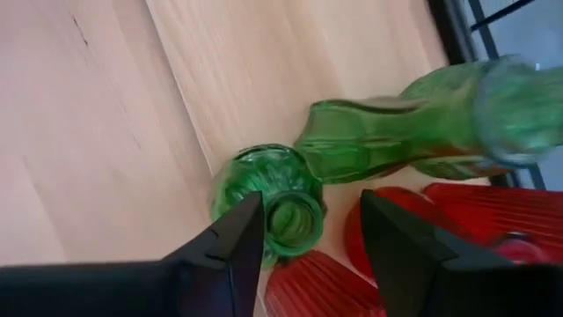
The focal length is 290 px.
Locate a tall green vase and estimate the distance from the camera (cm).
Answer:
(413, 132), 13.6 cm

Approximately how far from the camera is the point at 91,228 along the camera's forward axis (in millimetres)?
204

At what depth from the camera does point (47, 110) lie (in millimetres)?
200

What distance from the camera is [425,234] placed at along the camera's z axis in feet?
0.23

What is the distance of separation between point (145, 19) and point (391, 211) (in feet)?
0.76

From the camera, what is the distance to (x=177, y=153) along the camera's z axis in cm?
22.3

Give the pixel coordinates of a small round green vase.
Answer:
[266, 195]

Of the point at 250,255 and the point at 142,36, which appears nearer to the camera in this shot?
the point at 250,255

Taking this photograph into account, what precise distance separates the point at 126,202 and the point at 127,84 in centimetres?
8.8

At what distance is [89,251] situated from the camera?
0.668ft

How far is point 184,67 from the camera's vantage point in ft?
0.61

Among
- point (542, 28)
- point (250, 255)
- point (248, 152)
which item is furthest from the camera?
point (542, 28)

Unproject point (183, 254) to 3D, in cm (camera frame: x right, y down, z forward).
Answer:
(-2.1, 2.0, 6.1)

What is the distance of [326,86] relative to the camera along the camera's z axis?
213mm

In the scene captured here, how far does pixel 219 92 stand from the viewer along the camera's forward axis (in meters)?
0.19

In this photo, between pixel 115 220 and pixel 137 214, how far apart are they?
0.01m

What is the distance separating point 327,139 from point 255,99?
5.8 centimetres

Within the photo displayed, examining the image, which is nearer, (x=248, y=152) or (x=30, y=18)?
(x=248, y=152)

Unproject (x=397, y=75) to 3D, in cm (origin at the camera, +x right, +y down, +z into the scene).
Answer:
(9.4, -6.9, 23.1)
